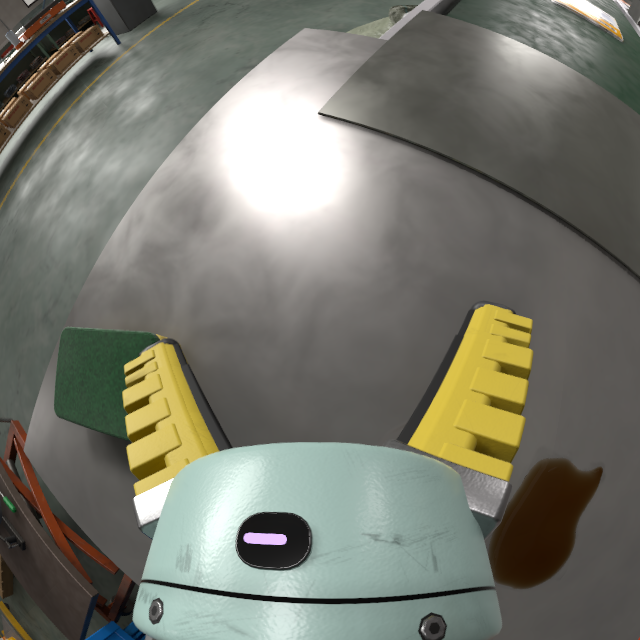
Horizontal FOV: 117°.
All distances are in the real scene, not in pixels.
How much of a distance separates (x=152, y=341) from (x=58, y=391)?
95mm

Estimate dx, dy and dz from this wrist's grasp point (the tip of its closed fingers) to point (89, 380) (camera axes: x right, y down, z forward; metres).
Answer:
(-0.146, 0.025, 0.040)

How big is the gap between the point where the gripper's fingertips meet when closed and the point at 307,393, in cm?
6.2

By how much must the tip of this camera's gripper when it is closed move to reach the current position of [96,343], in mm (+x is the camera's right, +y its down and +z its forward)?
(-142, 1, 45)

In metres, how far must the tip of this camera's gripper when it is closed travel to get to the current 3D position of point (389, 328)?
0.069

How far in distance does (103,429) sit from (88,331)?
6.4 centimetres

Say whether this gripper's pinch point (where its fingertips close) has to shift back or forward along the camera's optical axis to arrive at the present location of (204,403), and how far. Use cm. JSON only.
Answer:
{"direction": "back", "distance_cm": 3.5}

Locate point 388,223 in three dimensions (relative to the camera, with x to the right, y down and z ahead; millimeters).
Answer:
(43, -61, 189)

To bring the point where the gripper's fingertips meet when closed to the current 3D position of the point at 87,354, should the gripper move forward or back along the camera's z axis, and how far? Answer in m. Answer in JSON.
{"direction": "forward", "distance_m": 0.044}

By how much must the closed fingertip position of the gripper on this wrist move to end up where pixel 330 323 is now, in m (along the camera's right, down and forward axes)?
(0.005, -0.011, 0.062)

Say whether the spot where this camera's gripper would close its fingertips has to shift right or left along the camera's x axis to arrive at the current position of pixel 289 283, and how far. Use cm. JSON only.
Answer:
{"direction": "left", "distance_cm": 2.0}

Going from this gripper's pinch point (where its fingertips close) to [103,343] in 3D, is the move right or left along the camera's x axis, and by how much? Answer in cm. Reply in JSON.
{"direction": "left", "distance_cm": 13.5}

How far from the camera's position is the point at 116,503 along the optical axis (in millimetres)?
170

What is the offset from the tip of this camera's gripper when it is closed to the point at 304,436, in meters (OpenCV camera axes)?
(-0.010, 0.052, 0.050)

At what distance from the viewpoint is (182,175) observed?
22.2cm

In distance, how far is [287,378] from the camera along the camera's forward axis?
0.176 m

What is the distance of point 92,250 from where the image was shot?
4.182ft

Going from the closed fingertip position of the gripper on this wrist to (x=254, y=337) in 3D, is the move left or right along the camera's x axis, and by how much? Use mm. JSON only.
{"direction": "left", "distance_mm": 40}

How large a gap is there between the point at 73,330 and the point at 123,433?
0.271ft

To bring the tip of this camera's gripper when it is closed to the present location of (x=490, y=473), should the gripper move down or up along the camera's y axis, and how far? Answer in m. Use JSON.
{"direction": "down", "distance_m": 0.016}
